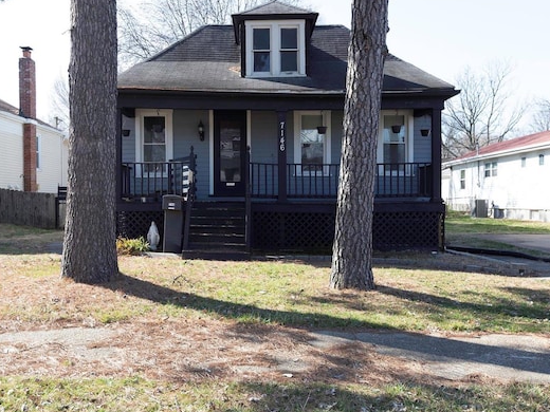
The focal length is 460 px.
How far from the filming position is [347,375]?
3.60 metres

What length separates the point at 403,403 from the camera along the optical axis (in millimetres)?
3123

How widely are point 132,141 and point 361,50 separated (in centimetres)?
775

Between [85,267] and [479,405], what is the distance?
496 cm

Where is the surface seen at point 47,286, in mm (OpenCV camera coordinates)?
(-2977, 1057, 5924)

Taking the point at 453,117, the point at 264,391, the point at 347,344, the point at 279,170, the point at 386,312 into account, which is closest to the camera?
the point at 264,391

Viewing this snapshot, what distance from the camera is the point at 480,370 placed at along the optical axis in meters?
3.84

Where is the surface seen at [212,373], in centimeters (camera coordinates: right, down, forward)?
(-49, 130, 355)

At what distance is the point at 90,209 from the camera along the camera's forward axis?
610cm

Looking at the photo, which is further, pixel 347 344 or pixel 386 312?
pixel 386 312

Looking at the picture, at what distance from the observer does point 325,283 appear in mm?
6906

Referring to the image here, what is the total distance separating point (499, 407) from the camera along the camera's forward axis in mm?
3119

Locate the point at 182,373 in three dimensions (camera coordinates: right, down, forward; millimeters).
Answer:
(-716, 1297, 3530)

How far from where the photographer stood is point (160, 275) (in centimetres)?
712

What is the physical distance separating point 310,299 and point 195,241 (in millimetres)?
4420

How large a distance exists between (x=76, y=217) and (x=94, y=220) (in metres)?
0.24

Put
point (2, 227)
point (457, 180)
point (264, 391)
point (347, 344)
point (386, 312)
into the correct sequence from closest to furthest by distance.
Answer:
point (264, 391)
point (347, 344)
point (386, 312)
point (2, 227)
point (457, 180)

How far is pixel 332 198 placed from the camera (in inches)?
459

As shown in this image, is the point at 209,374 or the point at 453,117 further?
the point at 453,117

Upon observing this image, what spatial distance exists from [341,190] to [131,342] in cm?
350

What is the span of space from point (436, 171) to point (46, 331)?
9.01 meters

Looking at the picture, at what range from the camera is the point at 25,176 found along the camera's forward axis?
801 inches

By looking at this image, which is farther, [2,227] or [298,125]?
[2,227]
